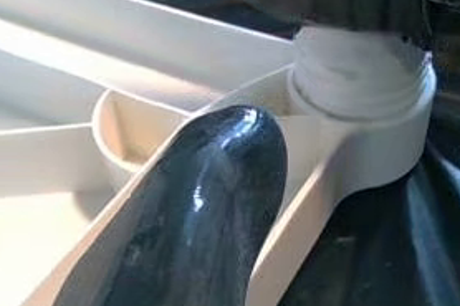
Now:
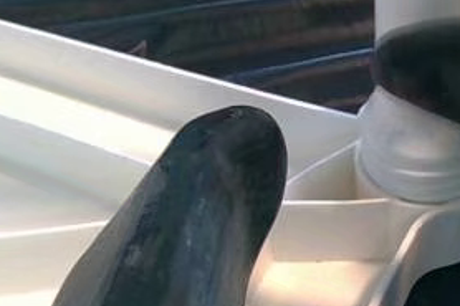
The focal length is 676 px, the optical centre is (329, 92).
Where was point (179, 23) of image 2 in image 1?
out of view
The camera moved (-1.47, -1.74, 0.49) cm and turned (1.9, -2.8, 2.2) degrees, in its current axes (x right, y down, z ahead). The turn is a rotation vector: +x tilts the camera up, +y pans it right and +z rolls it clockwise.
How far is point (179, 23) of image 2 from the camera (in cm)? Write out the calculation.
Same point in image 1: out of view, so can't triangulate
Estimated depth ~ 33.0 cm
